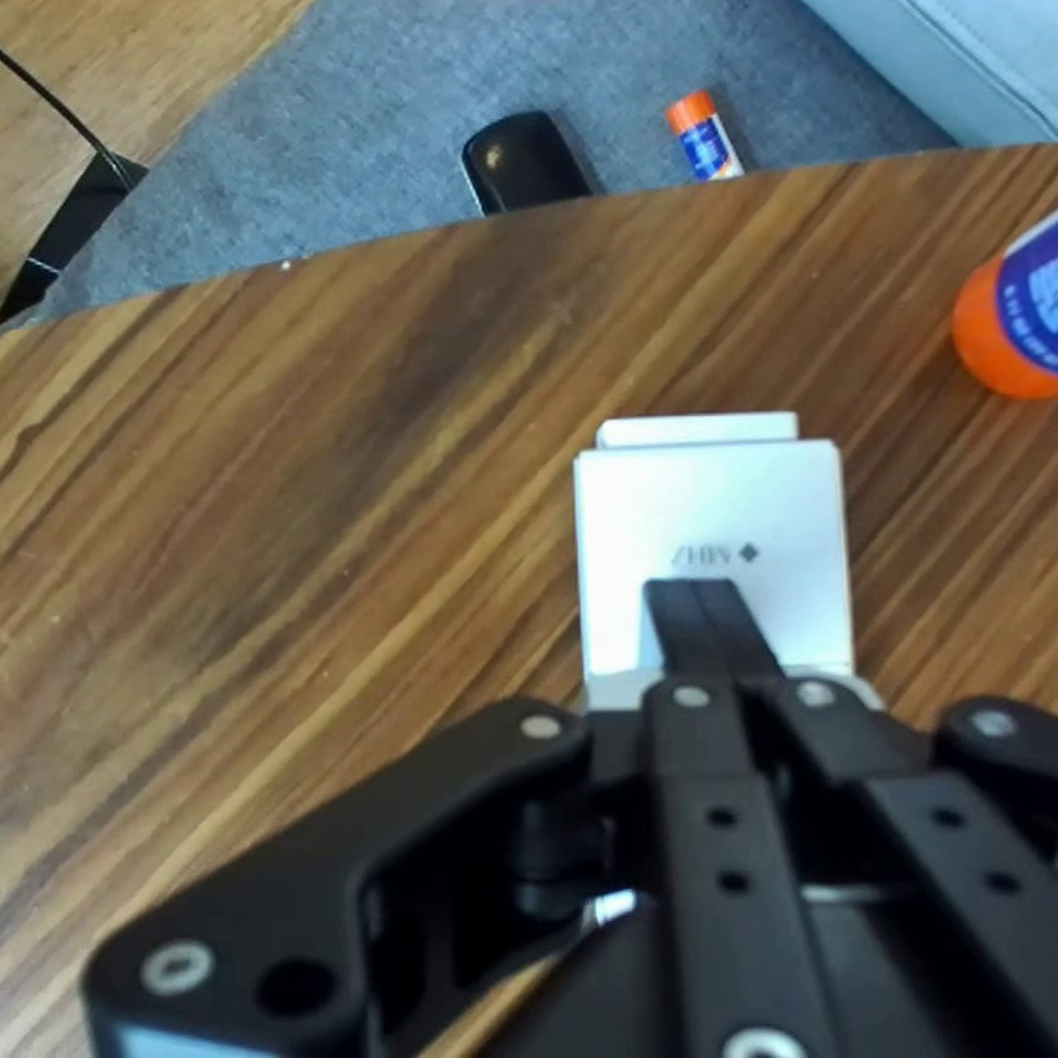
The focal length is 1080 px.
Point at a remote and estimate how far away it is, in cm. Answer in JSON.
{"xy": [525, 163], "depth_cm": 65.1}
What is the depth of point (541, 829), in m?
0.119
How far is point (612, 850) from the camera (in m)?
0.125
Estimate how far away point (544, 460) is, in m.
0.192
